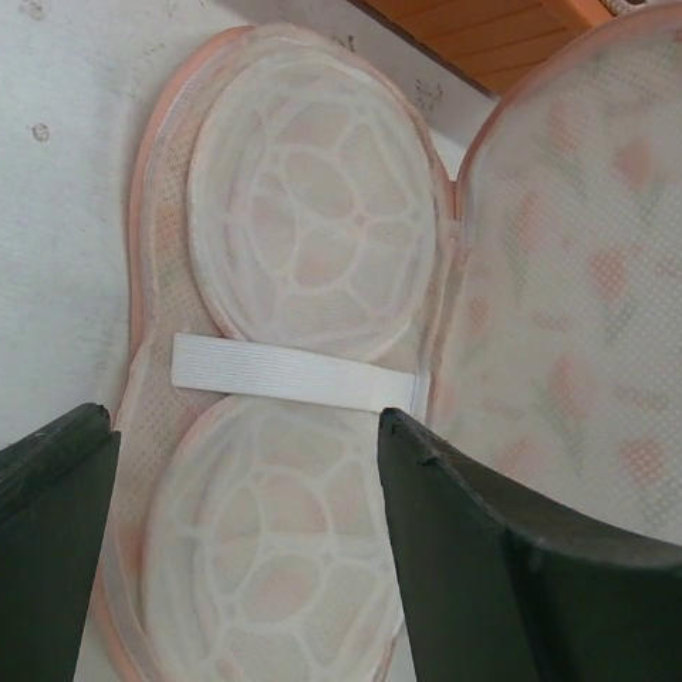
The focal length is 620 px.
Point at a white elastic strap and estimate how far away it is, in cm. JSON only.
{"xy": [223, 365], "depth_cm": 26.5}
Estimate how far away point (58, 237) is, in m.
0.233
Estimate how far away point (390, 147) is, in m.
0.308
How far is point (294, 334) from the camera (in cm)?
28.4
